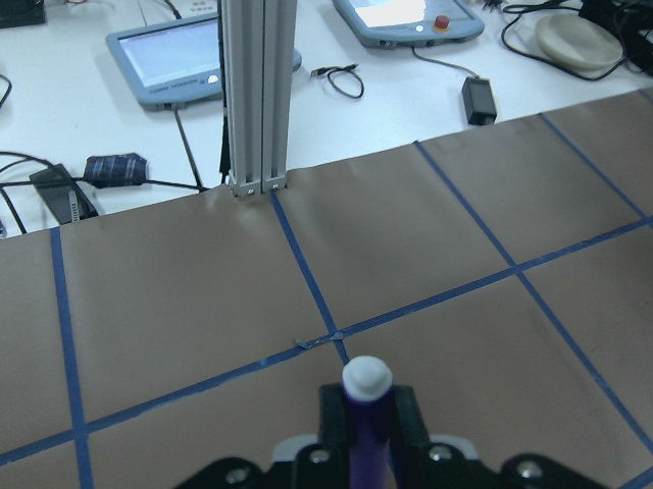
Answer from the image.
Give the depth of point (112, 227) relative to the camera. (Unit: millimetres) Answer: It's 538 millimetres away.
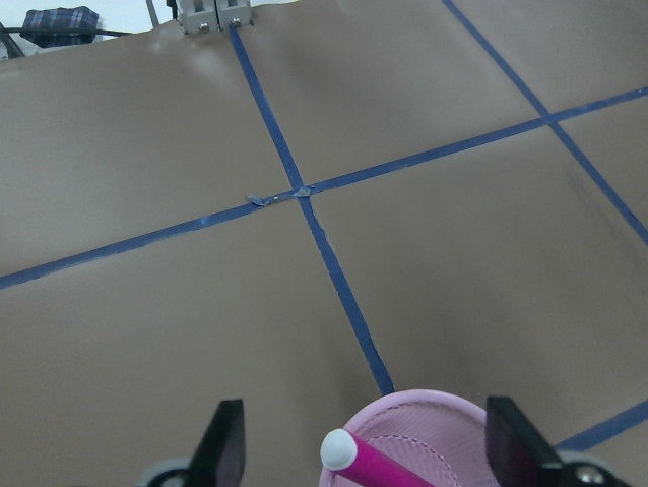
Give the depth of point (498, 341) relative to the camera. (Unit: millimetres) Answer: It's 322 millimetres away.
